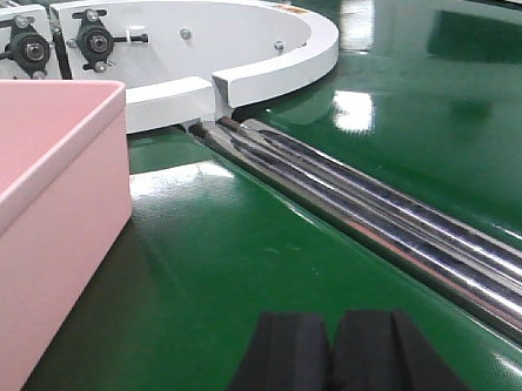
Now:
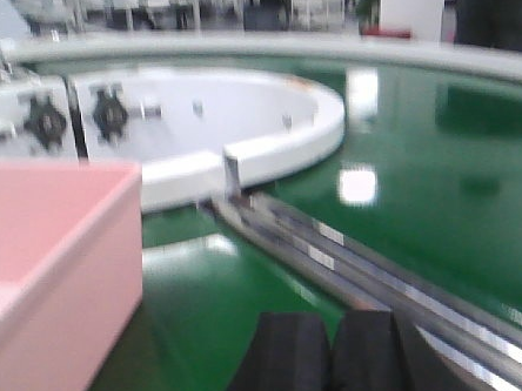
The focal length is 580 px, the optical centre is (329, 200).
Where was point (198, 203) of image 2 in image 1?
[187, 126]
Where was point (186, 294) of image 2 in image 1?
[176, 215]
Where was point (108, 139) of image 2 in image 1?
[93, 64]
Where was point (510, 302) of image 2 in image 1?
[504, 222]
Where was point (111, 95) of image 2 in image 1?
[94, 20]
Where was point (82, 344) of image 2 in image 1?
[71, 260]
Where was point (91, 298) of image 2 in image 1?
[77, 214]
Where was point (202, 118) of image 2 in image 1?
[191, 44]
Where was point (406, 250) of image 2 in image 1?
[399, 173]
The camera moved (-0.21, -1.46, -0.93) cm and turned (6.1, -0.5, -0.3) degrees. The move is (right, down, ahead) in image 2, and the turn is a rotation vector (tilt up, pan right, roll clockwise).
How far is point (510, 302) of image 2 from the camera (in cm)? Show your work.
Match in image 1: (504, 222)
Lens distortion: small
With the camera's turn undone = (504, 222) rotated by (-6.1, 0.5, 0.3) degrees = (511, 285)
Shift in y = 285 - 302 = -17 px
Pixels from centre = 285 - 200 = 85 px
Depth = (focal length · move down - pixels from centre · move ahead) / shift = (580 · (-1.46) - 85 · (-0.93)) / (-17) = (-846.8 - (-79.05)) / (-17) = -767.75 / (-17) = 45.2 cm
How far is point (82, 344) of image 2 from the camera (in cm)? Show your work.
Match in image 1: (71, 260)
Lens distortion: small
With the camera's turn undone = (71, 260) rotated by (-6.1, 0.5, 0.3) degrees = (72, 322)
Shift in y = 322 - 344 = -22 px
Pixels from centre = 322 - 200 = 122 px
Depth = (focal length · move down - pixels from centre · move ahead) / shift = (580 · (-1.46) - 122 · (-0.93)) / (-22) = (-846.8 - (-113.46)) / (-22) = -733.34 / (-22) = 33.3 cm
